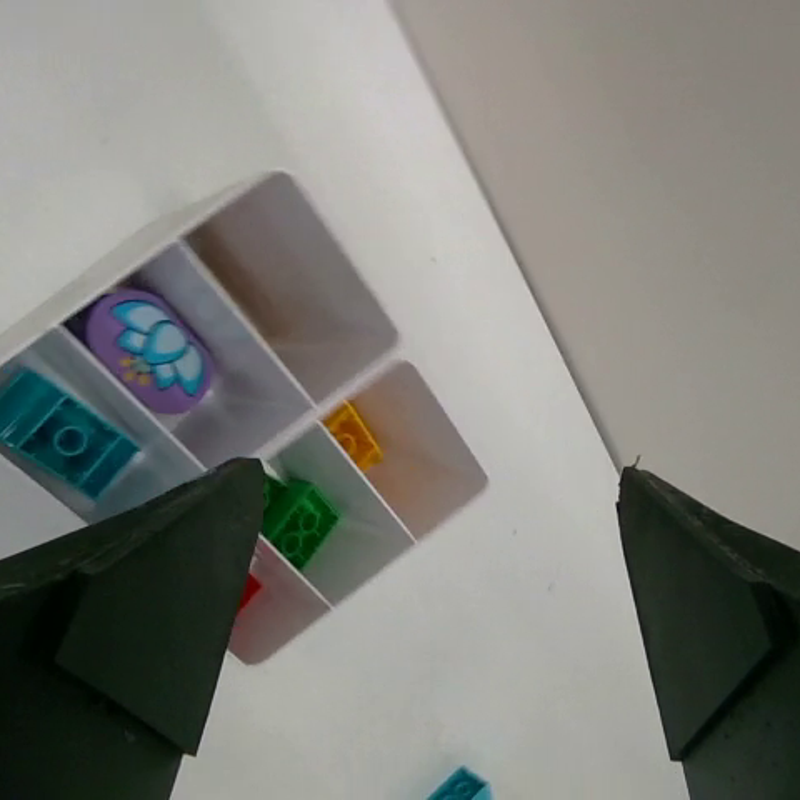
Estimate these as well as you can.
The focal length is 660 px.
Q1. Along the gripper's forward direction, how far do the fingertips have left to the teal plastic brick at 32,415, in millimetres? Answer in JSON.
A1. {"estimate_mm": 81}

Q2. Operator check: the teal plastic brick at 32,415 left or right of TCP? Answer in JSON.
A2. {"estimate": "left"}

